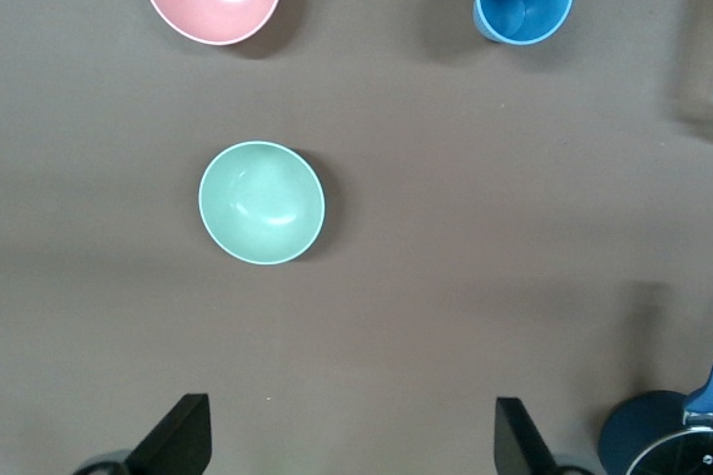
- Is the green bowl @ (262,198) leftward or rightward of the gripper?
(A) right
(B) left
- B
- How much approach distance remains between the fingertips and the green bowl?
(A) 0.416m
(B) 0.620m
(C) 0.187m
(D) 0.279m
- A
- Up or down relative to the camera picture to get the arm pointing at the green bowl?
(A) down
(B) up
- B
